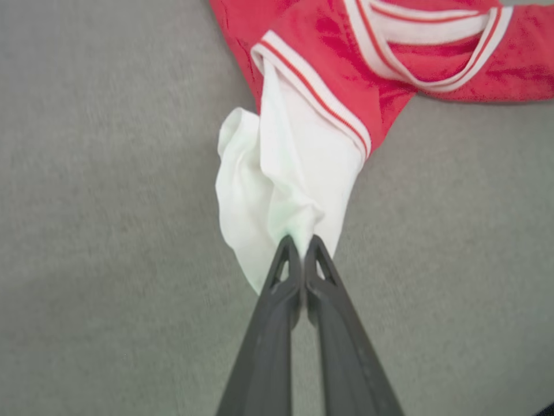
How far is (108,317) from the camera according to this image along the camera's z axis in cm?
18.6

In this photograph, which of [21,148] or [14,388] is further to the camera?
[21,148]

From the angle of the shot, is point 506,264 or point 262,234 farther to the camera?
point 506,264

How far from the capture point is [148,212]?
0.207 m

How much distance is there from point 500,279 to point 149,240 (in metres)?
0.274

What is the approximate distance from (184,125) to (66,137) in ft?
0.286

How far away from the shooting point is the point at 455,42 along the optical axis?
0.703 ft

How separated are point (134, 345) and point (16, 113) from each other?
0.661 feet

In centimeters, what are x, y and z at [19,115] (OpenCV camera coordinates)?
(-20.0, -7.2, 22.8)

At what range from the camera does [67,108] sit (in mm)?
231

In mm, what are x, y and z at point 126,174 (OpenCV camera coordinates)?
(-109, -24, 215)

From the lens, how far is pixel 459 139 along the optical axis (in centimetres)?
24.4

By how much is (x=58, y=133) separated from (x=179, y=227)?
4.83 inches

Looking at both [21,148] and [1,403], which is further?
[21,148]

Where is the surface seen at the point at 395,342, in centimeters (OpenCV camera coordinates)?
(8.5, 9.6, 19.8)

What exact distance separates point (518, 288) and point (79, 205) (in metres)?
0.345

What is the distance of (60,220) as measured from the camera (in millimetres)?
203

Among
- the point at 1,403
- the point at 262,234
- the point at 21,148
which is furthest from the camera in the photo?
the point at 21,148

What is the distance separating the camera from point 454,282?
212 mm

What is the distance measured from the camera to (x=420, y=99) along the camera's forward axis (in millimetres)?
254

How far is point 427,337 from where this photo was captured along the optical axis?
20.1cm

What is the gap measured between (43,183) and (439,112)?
0.329 m

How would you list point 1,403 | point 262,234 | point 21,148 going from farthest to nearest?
1. point 21,148
2. point 1,403
3. point 262,234
